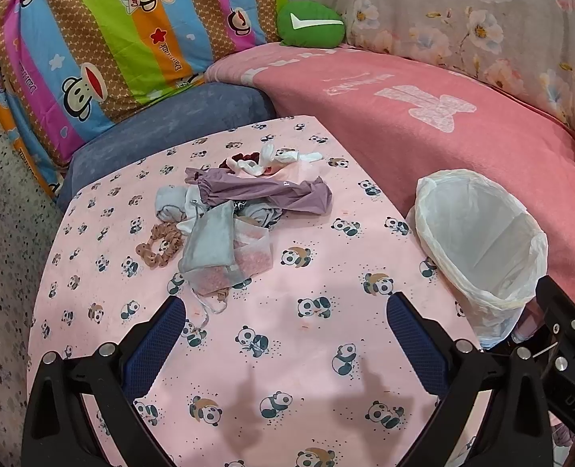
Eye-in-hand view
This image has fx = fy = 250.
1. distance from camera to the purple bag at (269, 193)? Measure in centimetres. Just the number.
26.8
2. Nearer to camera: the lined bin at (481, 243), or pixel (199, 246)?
pixel (199, 246)
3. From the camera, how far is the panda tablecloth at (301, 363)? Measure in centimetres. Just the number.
21.3
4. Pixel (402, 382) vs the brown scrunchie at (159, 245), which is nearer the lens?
pixel (402, 382)
